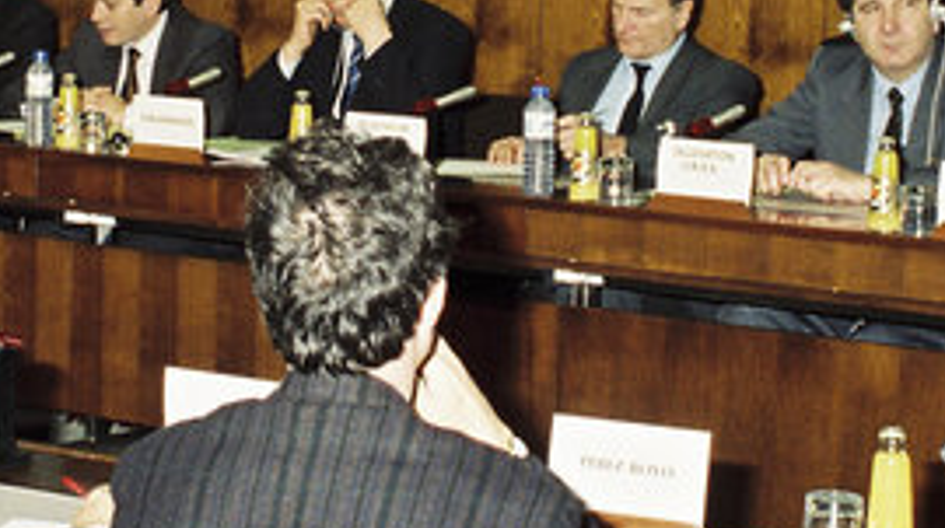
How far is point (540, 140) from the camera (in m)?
4.922
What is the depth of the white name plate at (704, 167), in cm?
474.6
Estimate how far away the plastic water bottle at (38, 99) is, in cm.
564.5
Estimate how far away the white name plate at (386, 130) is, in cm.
519.1
